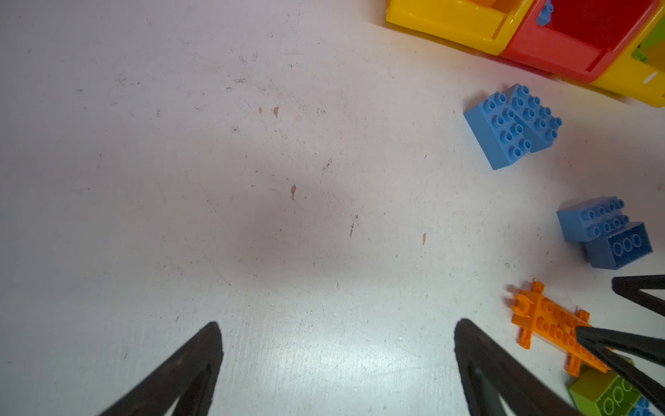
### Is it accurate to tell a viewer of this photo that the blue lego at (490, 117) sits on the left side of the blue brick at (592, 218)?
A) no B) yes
B

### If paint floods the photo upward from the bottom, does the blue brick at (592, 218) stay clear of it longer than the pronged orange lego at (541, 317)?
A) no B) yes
B

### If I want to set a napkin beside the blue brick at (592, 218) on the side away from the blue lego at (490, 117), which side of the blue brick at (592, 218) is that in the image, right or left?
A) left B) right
B

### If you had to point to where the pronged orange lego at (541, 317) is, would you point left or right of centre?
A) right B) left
A

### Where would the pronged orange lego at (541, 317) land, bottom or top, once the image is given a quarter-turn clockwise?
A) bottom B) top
A

